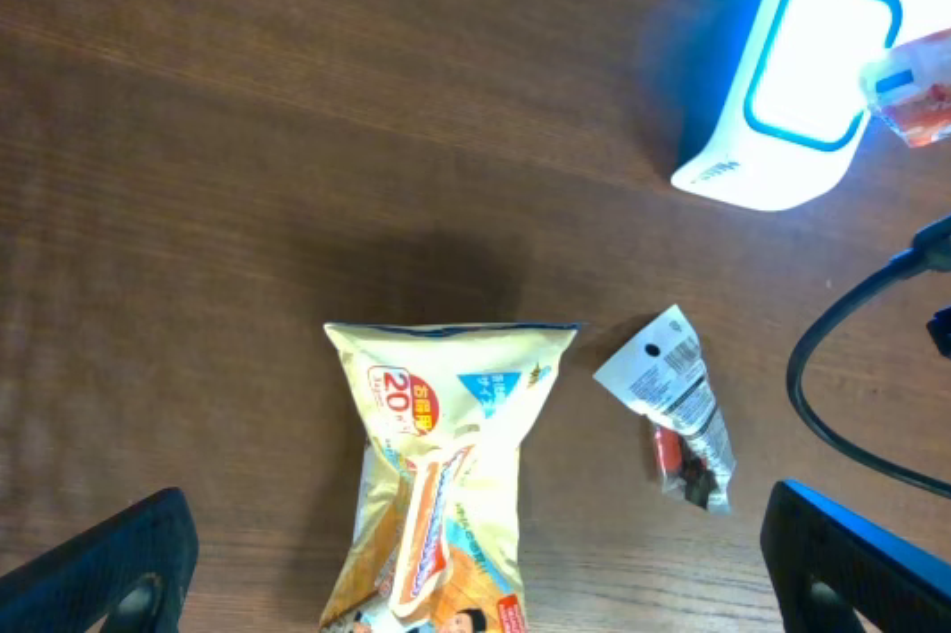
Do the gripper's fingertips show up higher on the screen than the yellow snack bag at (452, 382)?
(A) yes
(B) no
B

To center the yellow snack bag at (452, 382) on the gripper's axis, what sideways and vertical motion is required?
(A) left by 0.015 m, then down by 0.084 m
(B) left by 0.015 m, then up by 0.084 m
A

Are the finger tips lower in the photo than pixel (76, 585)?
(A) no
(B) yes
A

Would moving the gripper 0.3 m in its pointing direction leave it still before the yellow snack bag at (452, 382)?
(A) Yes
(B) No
B

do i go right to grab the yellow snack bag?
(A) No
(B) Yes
A

